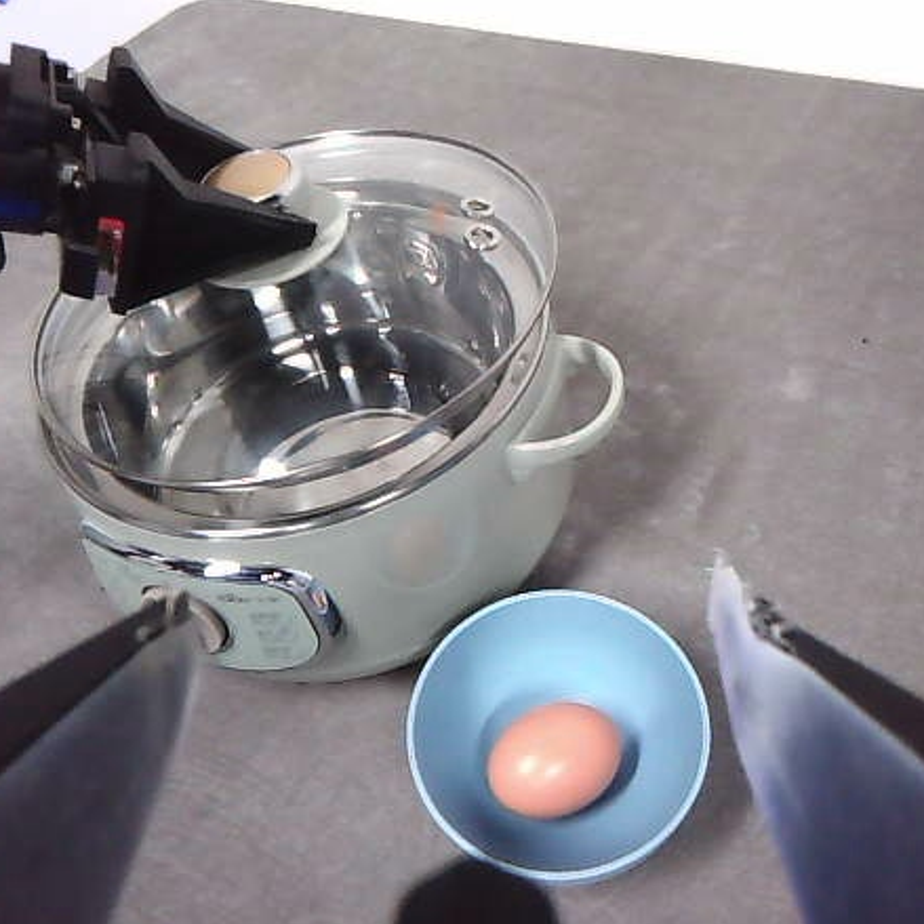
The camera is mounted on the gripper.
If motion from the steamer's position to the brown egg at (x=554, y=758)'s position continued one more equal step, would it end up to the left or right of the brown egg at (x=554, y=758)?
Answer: right
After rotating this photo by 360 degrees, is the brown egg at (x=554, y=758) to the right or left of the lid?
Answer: right
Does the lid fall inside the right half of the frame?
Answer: no
